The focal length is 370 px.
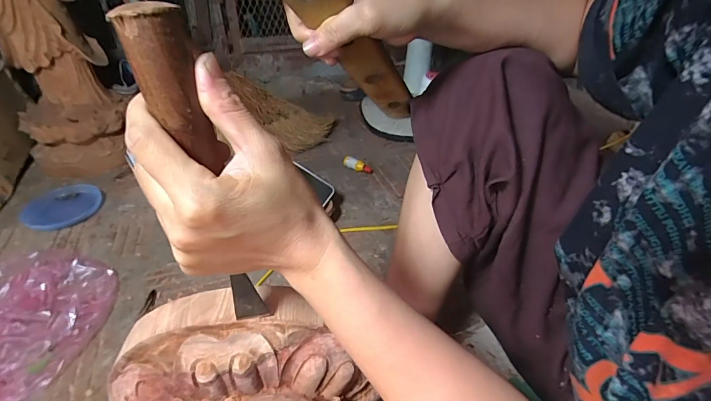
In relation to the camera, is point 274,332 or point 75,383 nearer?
point 274,332

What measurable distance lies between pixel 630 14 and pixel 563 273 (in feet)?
0.69

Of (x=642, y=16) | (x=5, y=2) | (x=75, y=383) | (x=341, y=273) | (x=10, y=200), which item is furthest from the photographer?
(x=10, y=200)

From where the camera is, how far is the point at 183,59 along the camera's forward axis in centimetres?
16.9

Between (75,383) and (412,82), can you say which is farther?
(412,82)

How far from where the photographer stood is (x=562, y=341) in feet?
1.26

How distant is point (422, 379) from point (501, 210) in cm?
20.0

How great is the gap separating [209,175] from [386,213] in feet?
1.98

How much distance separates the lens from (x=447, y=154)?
348 millimetres

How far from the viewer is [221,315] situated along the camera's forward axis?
0.878 feet

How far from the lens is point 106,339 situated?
52.9cm

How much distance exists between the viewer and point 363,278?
21.3cm

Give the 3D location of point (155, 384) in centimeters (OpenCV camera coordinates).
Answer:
(-14.9, 13.7, 27.3)

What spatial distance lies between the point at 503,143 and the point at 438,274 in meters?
0.15

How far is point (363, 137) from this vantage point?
101.5 centimetres

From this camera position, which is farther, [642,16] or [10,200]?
[10,200]

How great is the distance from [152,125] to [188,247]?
2.38 inches

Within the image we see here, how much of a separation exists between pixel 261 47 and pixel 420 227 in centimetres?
96.3

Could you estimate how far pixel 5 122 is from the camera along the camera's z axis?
2.684ft

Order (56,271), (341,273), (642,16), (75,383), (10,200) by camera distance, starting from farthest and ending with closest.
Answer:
(10,200)
(56,271)
(75,383)
(642,16)
(341,273)

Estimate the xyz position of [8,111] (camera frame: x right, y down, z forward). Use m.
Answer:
(-0.793, -0.203, 0.834)

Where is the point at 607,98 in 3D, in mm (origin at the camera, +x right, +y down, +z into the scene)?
(213, -86, 308)

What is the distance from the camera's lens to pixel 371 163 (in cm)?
90.5
